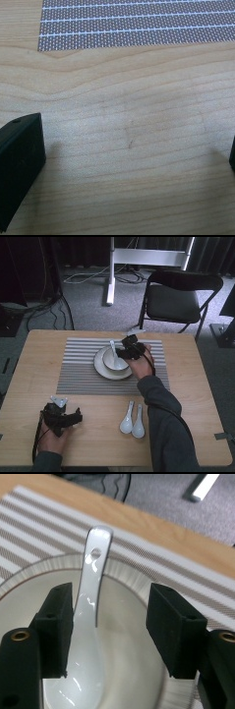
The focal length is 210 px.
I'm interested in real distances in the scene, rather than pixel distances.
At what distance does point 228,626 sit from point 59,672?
0.645 ft

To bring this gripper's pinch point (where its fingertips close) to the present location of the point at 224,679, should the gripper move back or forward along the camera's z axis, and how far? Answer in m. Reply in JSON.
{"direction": "back", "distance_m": 0.052}

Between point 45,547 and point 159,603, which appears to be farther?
point 45,547

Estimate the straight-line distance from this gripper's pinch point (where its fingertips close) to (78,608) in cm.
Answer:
4.9

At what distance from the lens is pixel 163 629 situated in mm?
90

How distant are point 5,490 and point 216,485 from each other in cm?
148.0

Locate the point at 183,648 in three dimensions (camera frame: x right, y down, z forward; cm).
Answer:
(2.3, 2.0, 7.8)

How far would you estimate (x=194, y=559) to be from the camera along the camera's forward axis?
10.41 inches

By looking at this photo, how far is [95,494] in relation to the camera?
12.31 inches

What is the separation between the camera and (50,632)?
0.071 meters

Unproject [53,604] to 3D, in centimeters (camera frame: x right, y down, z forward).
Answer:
(-2.5, 0.5, 8.1)

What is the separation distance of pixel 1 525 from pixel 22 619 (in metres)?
0.180

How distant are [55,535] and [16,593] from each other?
145 mm

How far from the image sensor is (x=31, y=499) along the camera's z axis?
0.967ft

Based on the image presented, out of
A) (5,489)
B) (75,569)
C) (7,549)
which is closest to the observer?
(75,569)

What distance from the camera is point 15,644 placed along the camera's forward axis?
0.061 m

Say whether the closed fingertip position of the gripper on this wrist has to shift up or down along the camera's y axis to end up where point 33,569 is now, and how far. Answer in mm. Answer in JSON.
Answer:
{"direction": "up", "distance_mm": 28}

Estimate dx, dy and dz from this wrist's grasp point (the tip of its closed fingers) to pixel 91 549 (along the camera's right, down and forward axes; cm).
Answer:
(-1.2, -3.5, 3.2)

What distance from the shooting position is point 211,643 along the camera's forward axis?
72 millimetres

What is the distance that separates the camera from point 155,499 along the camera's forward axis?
1.320 m

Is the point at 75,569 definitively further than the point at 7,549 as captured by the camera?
No

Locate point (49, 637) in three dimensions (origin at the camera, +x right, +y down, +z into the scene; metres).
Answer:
(-0.024, 0.016, 0.071)

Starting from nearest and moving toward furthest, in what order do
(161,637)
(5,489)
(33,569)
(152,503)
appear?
1. (161,637)
2. (33,569)
3. (5,489)
4. (152,503)

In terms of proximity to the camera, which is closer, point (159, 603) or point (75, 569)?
point (159, 603)

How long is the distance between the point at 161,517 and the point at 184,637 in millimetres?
1263

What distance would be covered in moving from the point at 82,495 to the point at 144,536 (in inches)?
4.56

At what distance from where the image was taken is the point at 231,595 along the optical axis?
0.243m
